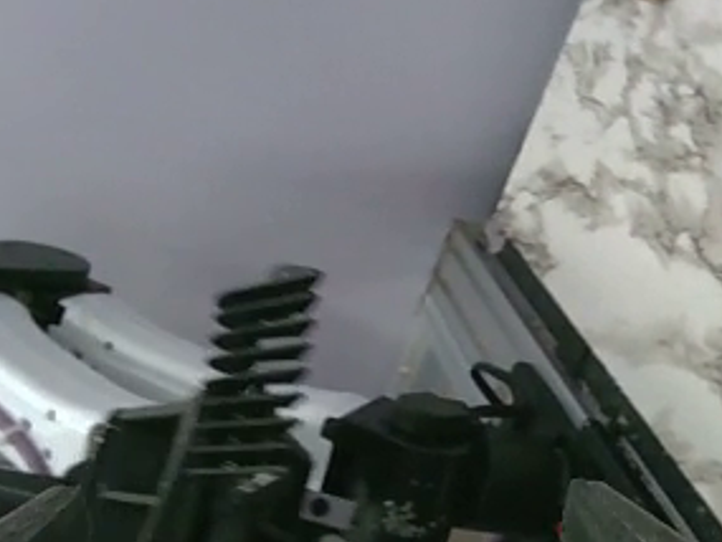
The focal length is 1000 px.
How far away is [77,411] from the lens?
45.9 cm

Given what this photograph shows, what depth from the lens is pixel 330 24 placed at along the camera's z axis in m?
0.737

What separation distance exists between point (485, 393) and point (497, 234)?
0.163 m

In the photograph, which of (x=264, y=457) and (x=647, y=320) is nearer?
(x=264, y=457)

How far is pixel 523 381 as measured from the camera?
658mm

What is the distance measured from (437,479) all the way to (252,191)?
34.0 cm

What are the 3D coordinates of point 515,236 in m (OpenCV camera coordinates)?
(0.112, -0.024, 0.729)

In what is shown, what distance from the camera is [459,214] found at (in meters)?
0.828

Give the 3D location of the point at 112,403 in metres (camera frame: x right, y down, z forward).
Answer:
(-0.117, 0.063, 0.467)

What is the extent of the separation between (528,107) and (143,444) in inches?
23.06

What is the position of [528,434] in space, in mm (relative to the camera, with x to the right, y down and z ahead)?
(101, 99, 593)

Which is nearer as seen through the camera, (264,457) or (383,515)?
(264,457)

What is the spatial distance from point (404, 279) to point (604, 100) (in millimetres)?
259

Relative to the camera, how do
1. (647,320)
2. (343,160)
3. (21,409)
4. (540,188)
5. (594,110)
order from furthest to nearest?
(343,160) → (540,188) → (594,110) → (647,320) → (21,409)

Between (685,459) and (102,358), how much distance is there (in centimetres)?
33.0

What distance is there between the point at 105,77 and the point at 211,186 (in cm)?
11.2

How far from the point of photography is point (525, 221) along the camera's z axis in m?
0.720

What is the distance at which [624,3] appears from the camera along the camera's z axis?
0.651 meters

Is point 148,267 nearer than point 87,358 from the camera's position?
No

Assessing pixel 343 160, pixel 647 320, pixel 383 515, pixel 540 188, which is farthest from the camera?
pixel 343 160

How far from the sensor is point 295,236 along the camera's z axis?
0.808 metres

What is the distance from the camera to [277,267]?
32.15 inches

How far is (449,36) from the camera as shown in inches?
29.88
